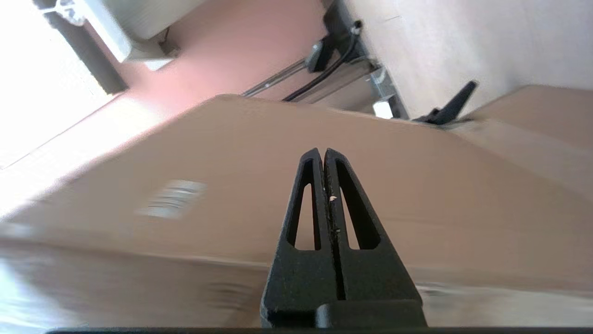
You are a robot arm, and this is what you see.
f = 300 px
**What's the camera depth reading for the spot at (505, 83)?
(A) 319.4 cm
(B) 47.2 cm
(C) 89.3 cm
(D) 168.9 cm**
B

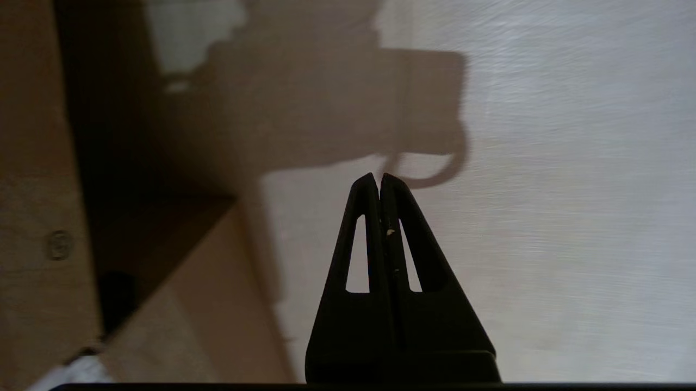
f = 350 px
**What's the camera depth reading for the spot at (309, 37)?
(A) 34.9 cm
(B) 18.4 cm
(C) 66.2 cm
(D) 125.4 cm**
B

